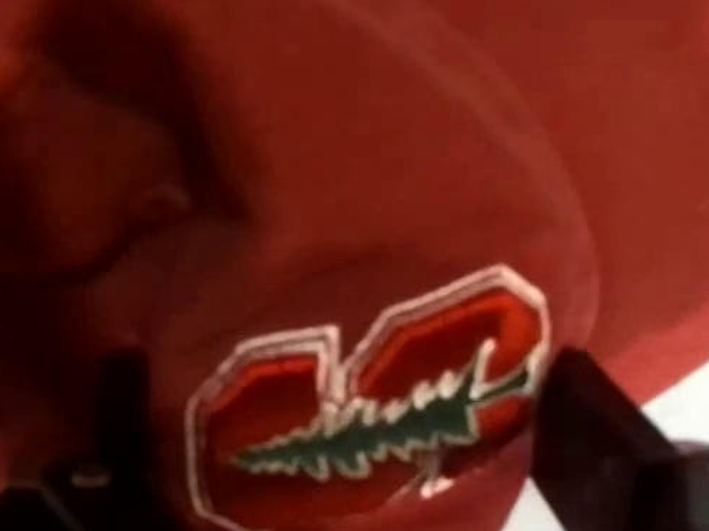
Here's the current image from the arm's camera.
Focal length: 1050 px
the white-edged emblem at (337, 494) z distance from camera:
5.7 inches
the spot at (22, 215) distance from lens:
5.2 inches
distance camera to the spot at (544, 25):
6.7 inches
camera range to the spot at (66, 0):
4.9 inches
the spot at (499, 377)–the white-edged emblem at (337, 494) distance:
1.1 inches
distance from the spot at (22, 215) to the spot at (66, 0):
1.1 inches
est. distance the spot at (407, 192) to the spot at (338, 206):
0.4 inches
